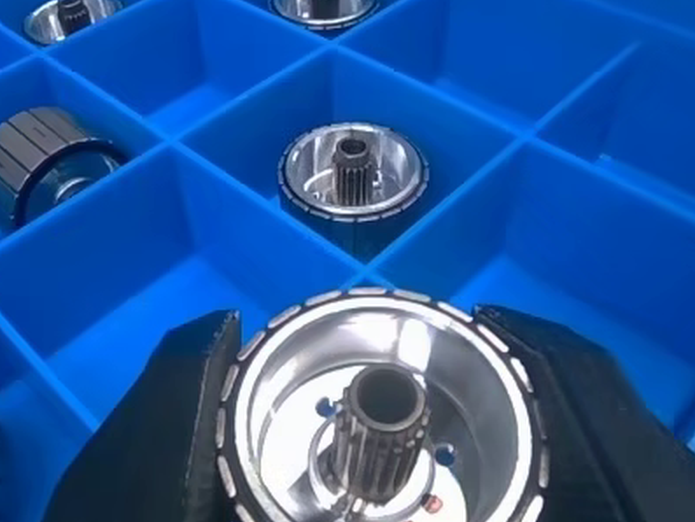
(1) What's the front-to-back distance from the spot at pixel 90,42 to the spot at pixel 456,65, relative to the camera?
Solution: 2.9 cm
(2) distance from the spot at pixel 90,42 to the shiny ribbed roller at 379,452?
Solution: 15.7 cm
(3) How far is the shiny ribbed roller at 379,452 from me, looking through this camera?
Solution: 7.7 cm
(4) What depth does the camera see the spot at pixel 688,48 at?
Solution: 17.2 cm
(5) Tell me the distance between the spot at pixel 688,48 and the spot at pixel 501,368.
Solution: 12.6 cm
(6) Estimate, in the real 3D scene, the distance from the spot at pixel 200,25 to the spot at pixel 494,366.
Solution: 16.4 cm
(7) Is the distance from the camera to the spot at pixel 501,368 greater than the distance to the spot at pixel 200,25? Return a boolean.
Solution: false
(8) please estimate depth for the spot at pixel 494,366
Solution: 8.4 cm
